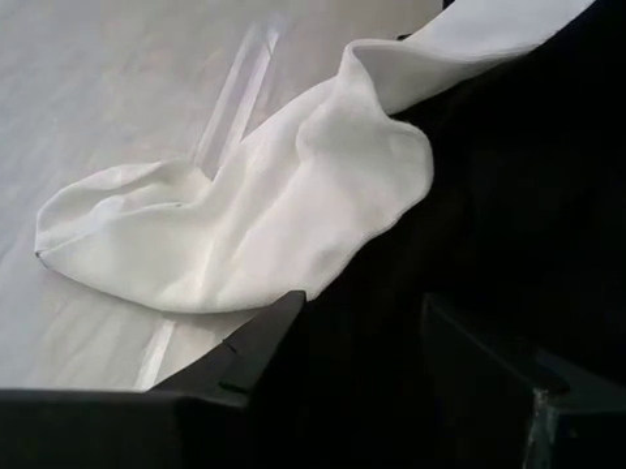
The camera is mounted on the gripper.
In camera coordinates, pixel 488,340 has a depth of 74 millimeters.
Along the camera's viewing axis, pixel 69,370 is 152 millimeters out.
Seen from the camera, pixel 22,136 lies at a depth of 197 millimeters.
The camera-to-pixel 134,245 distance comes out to 166 millimeters.
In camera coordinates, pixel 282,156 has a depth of 159 millimeters.
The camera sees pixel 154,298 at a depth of 160 millimeters.
